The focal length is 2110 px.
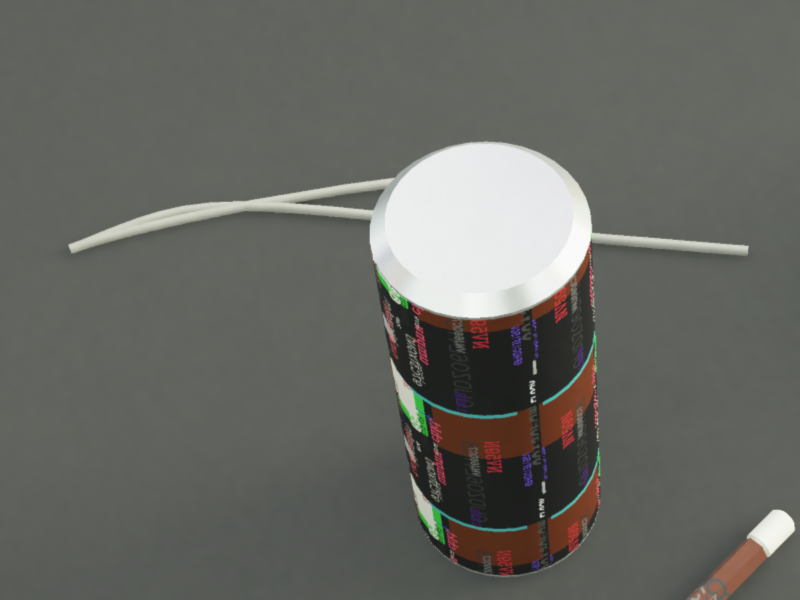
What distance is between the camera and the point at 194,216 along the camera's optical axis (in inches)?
26.70

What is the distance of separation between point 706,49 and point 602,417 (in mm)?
149

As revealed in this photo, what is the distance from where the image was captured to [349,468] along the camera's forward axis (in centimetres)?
62.1

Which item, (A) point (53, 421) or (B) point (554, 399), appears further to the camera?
(A) point (53, 421)

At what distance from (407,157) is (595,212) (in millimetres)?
66

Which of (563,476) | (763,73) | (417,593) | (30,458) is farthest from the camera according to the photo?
(763,73)

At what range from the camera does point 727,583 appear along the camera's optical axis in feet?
1.90

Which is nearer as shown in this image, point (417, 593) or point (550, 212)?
point (550, 212)

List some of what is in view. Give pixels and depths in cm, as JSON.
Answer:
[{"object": "can", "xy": [493, 352], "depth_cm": 50.0}]

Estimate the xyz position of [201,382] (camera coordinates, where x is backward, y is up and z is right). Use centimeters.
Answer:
(-64.3, -2.5, -6.1)

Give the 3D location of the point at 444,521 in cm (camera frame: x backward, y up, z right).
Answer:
(-57.7, -6.1, 1.2)

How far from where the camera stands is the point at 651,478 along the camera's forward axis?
1.998 ft

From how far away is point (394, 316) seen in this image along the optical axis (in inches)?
19.98

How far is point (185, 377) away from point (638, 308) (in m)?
0.14

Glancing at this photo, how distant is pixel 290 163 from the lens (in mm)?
691

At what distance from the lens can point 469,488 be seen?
55.3cm

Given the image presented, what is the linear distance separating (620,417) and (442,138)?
12.3cm

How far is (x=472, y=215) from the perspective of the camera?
501 millimetres
